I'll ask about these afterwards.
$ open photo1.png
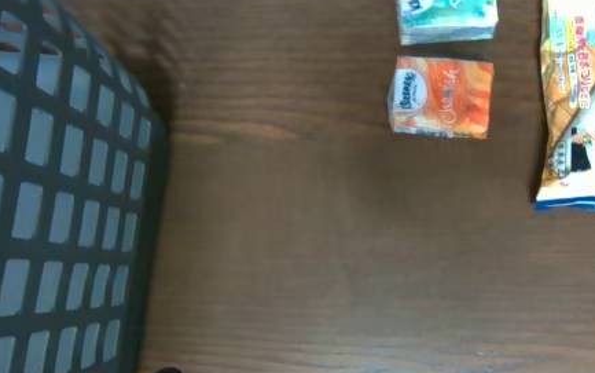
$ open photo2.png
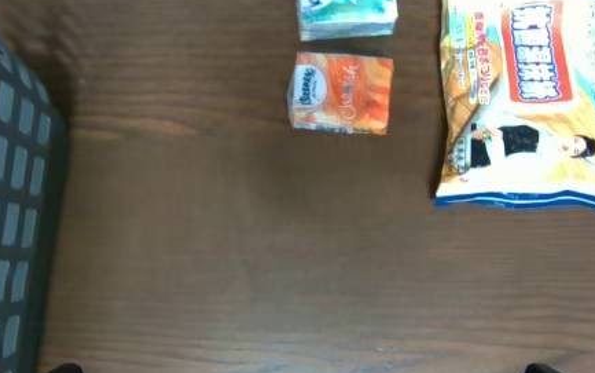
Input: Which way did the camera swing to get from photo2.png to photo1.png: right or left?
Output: left
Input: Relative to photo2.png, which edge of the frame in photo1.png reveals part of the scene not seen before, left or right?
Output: left
